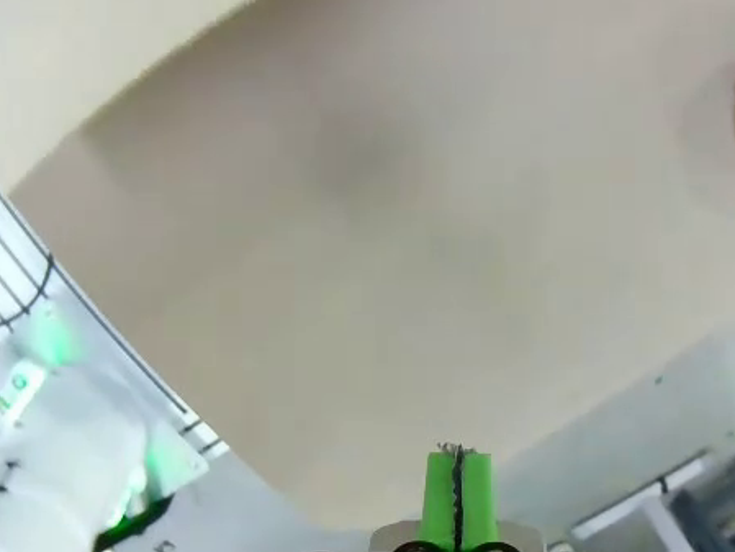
1. Is the distance from the camera to the point at x=346, y=72 smaller than the distance from the camera to the point at x=100, y=510? Return a boolean.
true
2. Guess how far the point at x=681, y=518 is from the lens. Reply in plain English.
From the lens, the point at x=681, y=518 is about 170 cm away.
3. What's the distance from my viewpoint to the point at x=351, y=292? Reply in plain English.
Seen from the camera, the point at x=351, y=292 lies at a depth of 38 cm.
4. Estimate the camera's range to the point at x=398, y=176. Reply in plain English.
The point at x=398, y=176 is at a depth of 35 cm.
5. camera to the point at x=295, y=533 distance pls
Reply in plain English.
The range from the camera to the point at x=295, y=533 is 162 cm.
6. Estimate the distance between the camera and the point at x=187, y=469. Reply in plain English.
The point at x=187, y=469 sits 59 cm from the camera.
